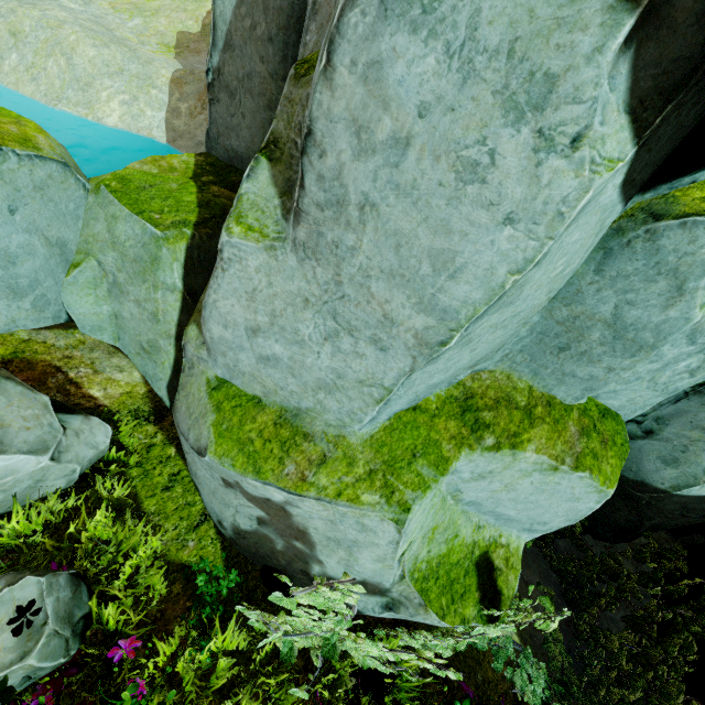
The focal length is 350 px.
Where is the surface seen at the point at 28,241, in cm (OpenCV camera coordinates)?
(-392, -134, 426)

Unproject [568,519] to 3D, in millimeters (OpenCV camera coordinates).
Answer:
(2318, 1787, 3775)

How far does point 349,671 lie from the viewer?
3.63 meters

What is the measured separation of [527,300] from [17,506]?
14.9 ft

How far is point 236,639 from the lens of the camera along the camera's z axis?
3.48m

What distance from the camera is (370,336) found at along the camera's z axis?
2578mm

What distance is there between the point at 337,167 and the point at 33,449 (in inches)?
137

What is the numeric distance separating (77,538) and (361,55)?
14.4 feet

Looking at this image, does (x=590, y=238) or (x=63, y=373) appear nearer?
(x=590, y=238)

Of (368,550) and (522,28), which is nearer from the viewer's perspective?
(522,28)

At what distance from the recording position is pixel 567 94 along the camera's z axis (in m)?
1.49

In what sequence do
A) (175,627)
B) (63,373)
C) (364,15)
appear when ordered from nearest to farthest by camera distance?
(364,15) < (175,627) < (63,373)

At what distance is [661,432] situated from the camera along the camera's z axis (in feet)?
12.7

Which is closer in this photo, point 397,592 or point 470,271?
point 470,271

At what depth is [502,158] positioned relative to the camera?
1.67 m

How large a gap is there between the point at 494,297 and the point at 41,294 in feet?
18.2

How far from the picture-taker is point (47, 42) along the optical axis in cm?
2450

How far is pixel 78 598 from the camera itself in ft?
9.36

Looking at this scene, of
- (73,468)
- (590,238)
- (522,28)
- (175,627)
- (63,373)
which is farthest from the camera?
(63,373)

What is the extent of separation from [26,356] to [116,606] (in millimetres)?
3116

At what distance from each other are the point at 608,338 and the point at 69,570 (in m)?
5.02

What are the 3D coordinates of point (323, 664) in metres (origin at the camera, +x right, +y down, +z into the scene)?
(-0.32, 3.40, 3.84)

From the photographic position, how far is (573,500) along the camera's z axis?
3482 mm
